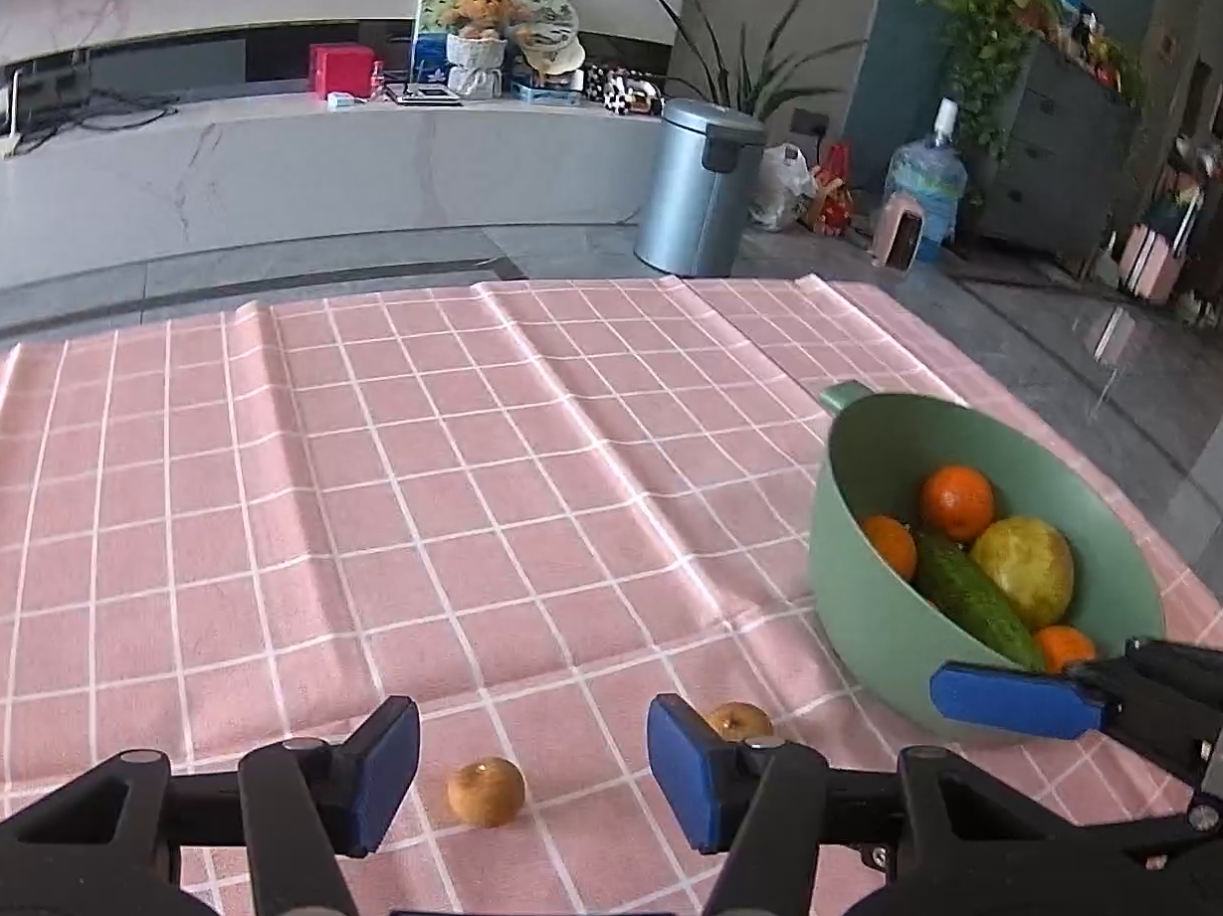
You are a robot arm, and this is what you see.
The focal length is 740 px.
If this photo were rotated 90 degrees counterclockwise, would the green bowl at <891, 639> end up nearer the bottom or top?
top
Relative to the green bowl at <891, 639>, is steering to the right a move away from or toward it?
toward
